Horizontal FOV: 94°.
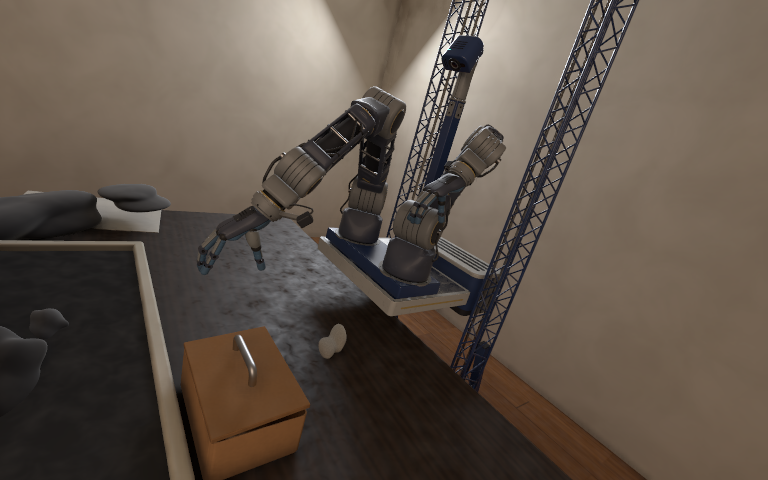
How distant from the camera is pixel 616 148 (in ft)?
6.45

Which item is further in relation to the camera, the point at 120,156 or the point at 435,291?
the point at 120,156

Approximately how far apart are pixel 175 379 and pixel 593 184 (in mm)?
2178

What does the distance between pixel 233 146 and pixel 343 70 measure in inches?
48.09

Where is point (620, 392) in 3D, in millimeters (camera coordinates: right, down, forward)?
(1275, 822, 1938)

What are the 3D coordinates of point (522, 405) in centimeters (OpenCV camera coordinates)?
(82.2, 98.3, 213.5)

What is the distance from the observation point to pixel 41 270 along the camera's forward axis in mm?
922

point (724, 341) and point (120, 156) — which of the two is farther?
point (120, 156)

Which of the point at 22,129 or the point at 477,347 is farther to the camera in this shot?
the point at 22,129

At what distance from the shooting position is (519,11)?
7.979ft

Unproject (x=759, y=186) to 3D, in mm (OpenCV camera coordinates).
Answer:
(1609, -229, 1541)

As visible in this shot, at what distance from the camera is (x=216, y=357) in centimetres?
68.2

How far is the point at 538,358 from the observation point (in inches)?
90.48

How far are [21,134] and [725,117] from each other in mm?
3912

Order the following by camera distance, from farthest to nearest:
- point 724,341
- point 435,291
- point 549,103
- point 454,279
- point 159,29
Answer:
point 159,29 → point 549,103 → point 724,341 → point 454,279 → point 435,291

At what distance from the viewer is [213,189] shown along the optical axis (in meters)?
3.09

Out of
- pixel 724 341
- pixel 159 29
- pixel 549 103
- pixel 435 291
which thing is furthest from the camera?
pixel 159 29

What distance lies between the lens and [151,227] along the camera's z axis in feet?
4.46

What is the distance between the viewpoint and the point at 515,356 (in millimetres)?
2424

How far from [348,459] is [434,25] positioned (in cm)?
329.5

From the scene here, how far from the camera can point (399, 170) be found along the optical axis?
11.084 ft

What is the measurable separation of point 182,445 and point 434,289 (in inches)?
27.24

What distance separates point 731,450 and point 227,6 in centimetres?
391.5
